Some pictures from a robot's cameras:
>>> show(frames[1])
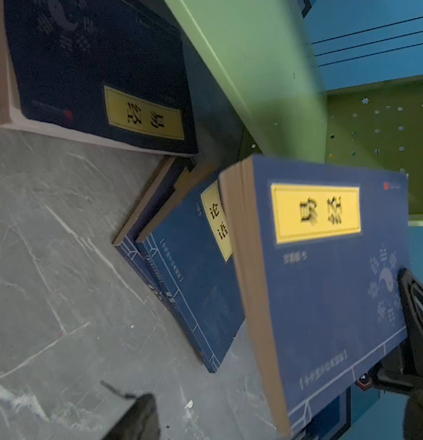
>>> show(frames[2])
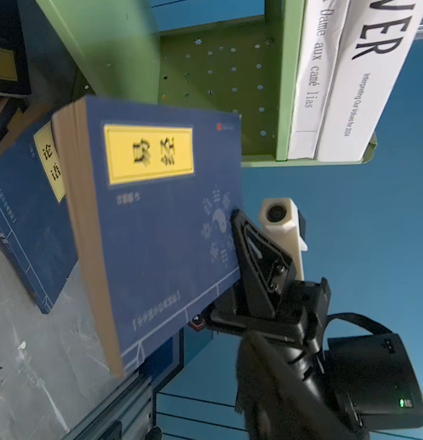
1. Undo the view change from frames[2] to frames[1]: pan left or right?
right
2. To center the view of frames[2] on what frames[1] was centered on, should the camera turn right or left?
left
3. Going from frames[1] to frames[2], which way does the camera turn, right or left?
right
